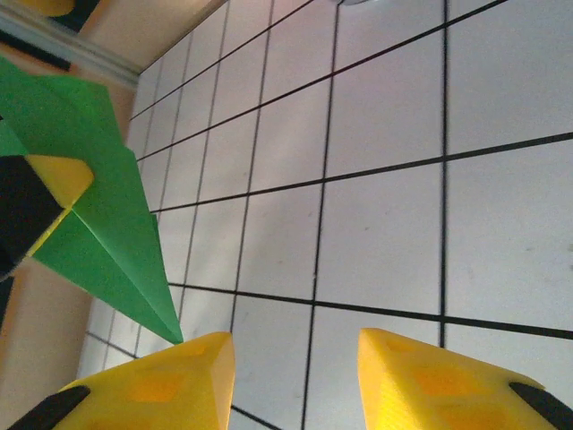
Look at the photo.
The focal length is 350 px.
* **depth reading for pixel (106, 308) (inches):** 22.6
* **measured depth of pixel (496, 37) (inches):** 8.7
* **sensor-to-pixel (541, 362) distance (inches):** 6.7
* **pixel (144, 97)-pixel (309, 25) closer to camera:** pixel (309, 25)
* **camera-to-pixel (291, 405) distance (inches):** 10.6
